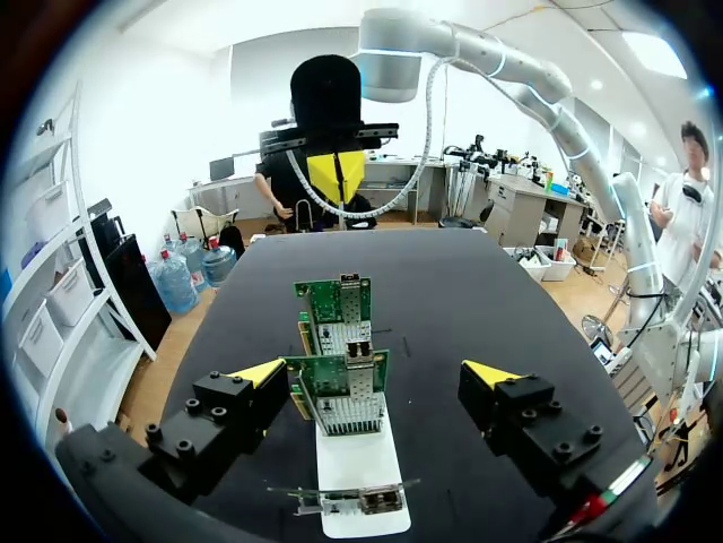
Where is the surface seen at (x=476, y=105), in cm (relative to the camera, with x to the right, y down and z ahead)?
(130.1, -215.1, 221.4)

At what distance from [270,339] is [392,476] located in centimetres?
25.1

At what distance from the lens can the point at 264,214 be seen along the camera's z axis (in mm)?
2883

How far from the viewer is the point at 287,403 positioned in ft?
0.79

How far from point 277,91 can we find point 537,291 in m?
3.08

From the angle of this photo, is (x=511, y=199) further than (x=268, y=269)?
Yes

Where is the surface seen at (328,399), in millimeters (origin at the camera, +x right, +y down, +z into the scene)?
(-31, 87, 149)

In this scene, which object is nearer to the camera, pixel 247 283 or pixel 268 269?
pixel 247 283

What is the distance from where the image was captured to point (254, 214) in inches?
112.66

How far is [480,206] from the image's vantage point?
209.5 cm

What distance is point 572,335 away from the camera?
1.032ft

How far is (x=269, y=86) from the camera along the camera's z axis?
76.22 inches

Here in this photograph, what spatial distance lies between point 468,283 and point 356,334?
0.31 m

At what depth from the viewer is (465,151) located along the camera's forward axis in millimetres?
2065

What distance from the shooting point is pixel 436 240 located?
1.997ft

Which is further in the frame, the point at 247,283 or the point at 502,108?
the point at 502,108

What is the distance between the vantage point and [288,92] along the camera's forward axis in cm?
202.6

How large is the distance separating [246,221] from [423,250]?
3.07m

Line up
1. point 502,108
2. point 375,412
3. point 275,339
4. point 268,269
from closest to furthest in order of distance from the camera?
point 375,412 → point 275,339 → point 268,269 → point 502,108

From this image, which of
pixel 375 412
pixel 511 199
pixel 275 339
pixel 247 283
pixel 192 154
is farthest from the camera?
pixel 192 154

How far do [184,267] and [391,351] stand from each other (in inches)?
67.50

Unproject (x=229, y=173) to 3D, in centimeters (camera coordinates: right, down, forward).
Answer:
(-155.6, -112.1, 207.3)

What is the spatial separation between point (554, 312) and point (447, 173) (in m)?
2.42
